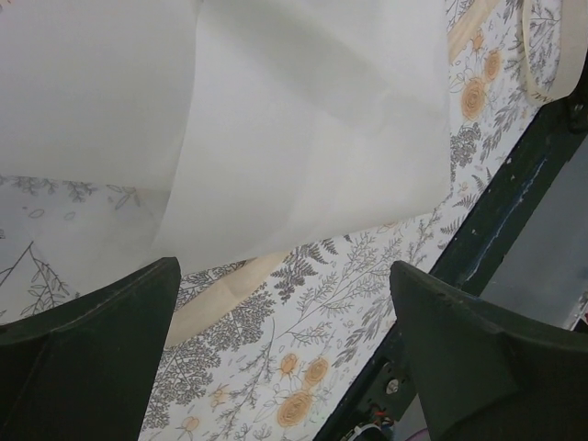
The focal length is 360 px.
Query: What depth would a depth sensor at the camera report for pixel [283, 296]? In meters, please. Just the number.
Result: 0.299
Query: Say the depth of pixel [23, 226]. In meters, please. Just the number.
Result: 0.190
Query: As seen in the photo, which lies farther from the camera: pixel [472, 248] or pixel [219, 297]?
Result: pixel [472, 248]
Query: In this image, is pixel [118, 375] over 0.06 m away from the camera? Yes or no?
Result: Yes
